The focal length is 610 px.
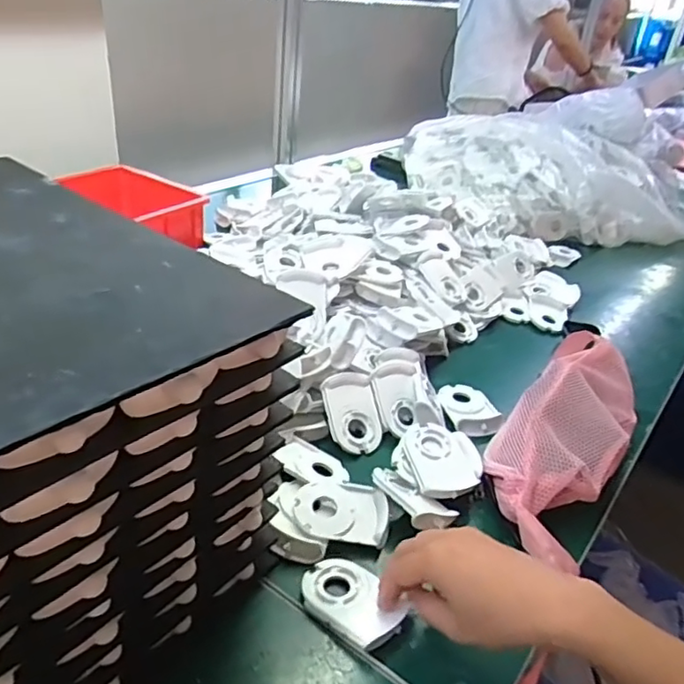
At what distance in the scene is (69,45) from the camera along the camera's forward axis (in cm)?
129.7

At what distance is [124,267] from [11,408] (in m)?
0.149

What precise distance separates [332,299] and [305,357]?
163mm

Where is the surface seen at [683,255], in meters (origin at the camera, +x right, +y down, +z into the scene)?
(0.685, -0.173, 1.225)

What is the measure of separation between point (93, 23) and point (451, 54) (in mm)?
1352

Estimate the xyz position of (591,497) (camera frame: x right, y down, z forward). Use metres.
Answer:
(0.228, 0.142, 0.547)

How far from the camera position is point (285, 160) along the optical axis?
1418 millimetres

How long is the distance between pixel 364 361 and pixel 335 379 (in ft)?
0.258

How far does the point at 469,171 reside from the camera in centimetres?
121.1

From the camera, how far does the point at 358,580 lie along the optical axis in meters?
0.474

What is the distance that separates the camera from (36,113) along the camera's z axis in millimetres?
1336

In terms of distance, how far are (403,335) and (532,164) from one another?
663 millimetres

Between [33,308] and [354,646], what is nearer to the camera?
[33,308]

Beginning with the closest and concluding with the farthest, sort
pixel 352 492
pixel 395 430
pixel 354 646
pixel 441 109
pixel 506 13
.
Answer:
pixel 354 646
pixel 352 492
pixel 395 430
pixel 506 13
pixel 441 109

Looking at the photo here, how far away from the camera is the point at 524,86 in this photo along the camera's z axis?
2.186 metres

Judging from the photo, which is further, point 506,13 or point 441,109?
point 441,109

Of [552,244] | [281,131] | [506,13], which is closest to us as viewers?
[552,244]

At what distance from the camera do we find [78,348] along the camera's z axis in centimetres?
30.0

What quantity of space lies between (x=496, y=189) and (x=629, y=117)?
0.573 m

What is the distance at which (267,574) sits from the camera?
1.604ft

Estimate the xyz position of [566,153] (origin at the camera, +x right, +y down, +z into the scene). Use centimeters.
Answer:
(43.2, -36.2, 119.4)

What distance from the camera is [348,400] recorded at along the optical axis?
0.632 m

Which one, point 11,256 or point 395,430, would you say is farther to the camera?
point 395,430
